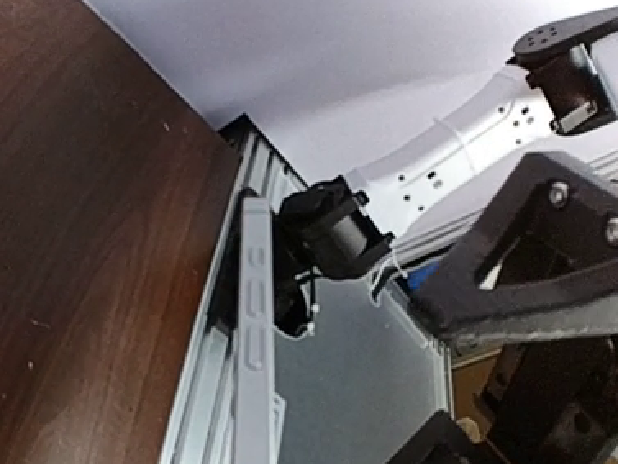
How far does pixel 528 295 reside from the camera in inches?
4.68

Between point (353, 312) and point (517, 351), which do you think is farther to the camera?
point (353, 312)

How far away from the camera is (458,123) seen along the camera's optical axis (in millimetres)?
473

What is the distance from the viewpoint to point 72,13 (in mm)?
512

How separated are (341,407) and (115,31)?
0.496m

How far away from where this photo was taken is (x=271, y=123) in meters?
0.692

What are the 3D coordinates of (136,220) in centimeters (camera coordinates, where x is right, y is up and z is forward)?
(-14.9, 1.2, 46.6)

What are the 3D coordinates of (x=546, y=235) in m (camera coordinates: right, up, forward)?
(0.069, 0.001, 0.152)

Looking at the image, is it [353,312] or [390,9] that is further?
[353,312]

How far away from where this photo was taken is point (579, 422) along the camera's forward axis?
0.167 meters

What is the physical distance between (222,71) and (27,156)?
0.314 metres

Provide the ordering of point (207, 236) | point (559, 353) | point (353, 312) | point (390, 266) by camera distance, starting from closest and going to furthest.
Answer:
point (559, 353) → point (207, 236) → point (353, 312) → point (390, 266)

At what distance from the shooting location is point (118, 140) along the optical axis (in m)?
0.490

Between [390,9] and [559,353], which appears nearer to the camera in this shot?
[559,353]

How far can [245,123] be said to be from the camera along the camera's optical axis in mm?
697

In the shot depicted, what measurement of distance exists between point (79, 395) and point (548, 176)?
0.318m

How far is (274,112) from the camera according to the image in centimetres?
68.2

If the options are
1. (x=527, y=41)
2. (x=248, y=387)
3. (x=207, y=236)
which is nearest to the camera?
(x=248, y=387)

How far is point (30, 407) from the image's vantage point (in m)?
0.303

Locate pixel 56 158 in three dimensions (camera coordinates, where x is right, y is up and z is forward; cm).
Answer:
(-20.2, 6.4, 41.5)

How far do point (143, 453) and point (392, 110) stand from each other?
0.491m

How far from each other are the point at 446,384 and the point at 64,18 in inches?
32.21

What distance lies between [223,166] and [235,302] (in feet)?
0.583
